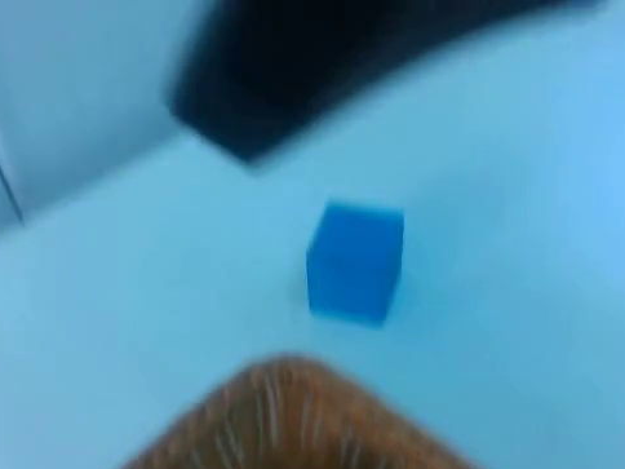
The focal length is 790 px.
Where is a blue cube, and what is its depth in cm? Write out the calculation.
Pixel: (355, 252)
Edges: (347, 318), (360, 208)
Span in the image = sqrt((360 - 347)**2 + (318 - 208)**2) = 111 px
True span ~ 7.0 cm
Distance = focal length * true span / span in the image = 790 * 7.0 / 111 = 49.8 cm
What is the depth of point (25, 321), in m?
0.529
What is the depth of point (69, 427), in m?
0.471
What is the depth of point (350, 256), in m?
0.474
